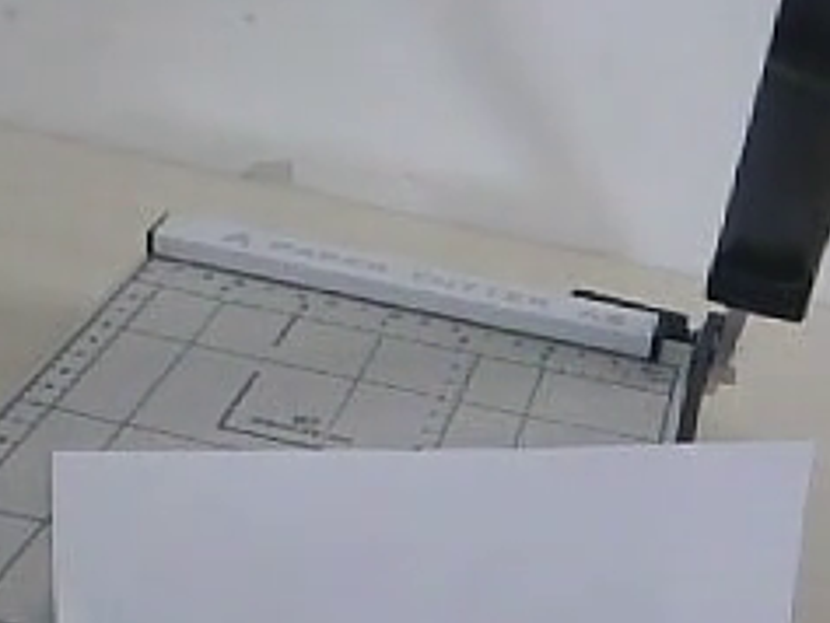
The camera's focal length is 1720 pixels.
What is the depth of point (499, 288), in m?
0.549
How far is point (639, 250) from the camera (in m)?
0.691
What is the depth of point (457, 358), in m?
0.521
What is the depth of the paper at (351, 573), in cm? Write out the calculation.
Actual size ≈ 18.0 cm
Edges: (57, 577), (796, 567)
Size in the image = √((796 − 57)² + (577 − 567)²) = 739 px
Distance from the camera = focal length × actual size ÷ size in the image = 1720 × 18.0 ÷ 739 = 41.9 cm
